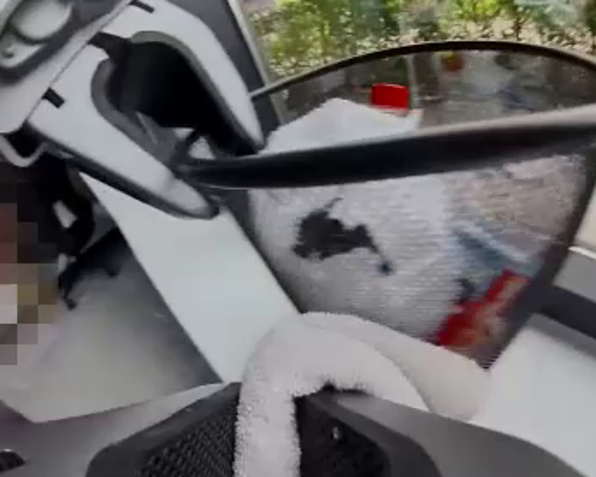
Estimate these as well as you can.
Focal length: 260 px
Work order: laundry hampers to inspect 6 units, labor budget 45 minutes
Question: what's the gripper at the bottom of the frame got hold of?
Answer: It's holding a piece of fluffy white fabric.

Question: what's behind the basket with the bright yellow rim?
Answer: The basket's rim is black, not yellow, and there's greenery behind it.

Question: Which is nearer to the camera, would you say: pixel [100, 171] or pixel [338, 443]?
Answer: pixel [338, 443]

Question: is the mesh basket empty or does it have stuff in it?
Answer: has stuff in it

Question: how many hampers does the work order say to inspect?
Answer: The work order says to inspect 6 hampers.

